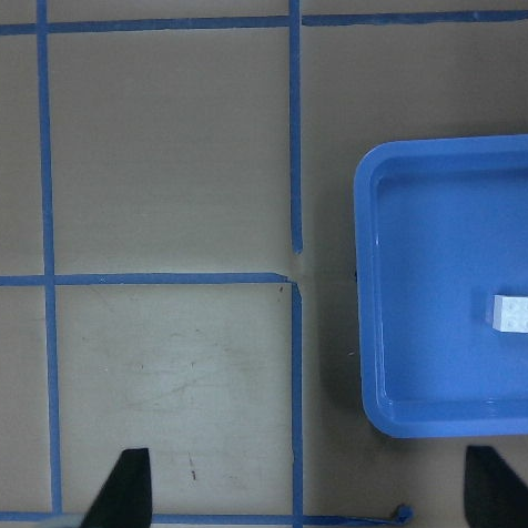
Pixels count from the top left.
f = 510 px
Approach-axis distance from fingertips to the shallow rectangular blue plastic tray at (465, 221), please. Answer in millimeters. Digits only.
333
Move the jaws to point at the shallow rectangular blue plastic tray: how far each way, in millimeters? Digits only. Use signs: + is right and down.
168, -65
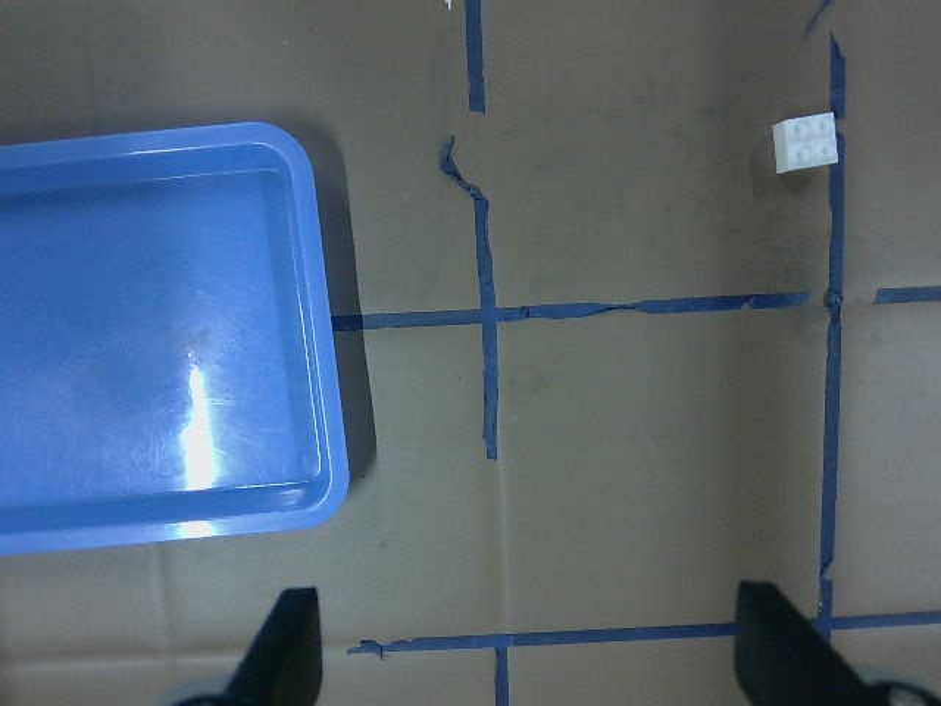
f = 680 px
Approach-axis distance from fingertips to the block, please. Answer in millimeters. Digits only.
294
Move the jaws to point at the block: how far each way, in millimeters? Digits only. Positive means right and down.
198, -161
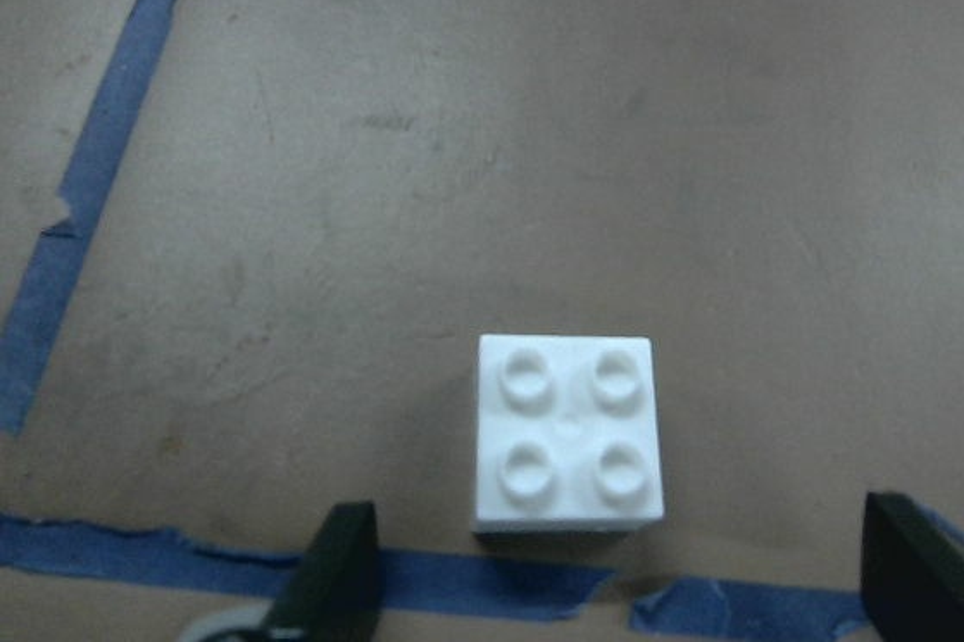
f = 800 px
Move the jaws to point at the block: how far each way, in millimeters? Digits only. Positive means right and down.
-9, -24
